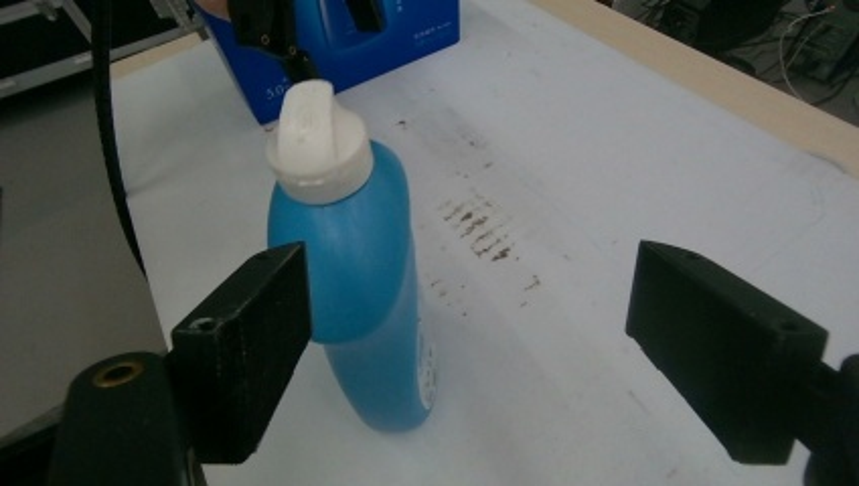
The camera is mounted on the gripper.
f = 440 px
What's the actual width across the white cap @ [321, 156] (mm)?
31 millimetres
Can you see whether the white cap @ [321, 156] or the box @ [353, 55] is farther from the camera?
the box
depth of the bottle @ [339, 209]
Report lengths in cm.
14.1 centimetres
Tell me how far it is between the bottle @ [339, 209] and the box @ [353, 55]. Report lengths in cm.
36.1 centimetres
